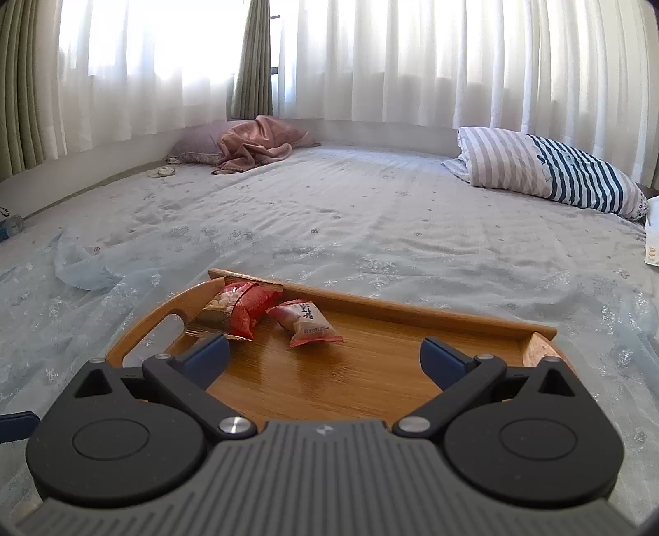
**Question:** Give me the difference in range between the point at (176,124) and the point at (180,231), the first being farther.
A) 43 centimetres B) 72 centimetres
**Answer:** B)

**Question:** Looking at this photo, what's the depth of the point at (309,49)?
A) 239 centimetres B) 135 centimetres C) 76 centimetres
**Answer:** B)

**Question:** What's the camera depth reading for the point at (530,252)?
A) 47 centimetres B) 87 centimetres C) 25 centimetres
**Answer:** A)

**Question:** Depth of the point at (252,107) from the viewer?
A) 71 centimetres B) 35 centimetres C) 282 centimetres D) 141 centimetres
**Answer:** D)

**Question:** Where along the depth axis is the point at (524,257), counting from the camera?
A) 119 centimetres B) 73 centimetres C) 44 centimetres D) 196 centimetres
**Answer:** C)

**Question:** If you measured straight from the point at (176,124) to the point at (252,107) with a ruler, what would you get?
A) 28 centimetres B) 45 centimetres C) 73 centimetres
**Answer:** B)

